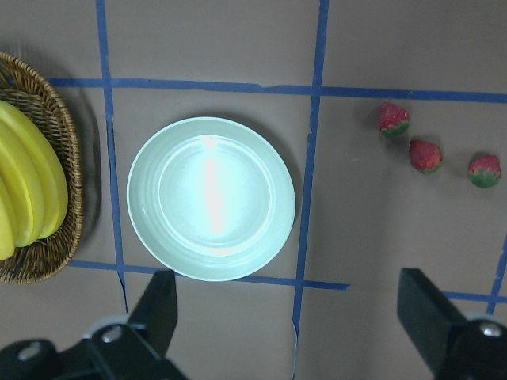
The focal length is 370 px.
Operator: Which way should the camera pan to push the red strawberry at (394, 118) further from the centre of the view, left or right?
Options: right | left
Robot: left
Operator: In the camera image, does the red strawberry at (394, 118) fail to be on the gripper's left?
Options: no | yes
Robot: yes
